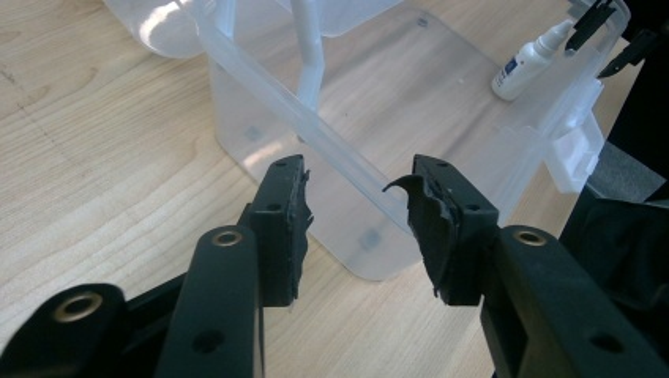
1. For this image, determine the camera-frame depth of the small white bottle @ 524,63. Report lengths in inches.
12.5 in
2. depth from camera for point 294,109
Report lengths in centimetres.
15.2 cm
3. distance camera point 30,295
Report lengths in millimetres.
180 mm
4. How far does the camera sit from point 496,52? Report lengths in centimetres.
39.8 cm
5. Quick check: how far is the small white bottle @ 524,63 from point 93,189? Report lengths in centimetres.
36.6 cm
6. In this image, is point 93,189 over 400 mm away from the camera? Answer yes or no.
no
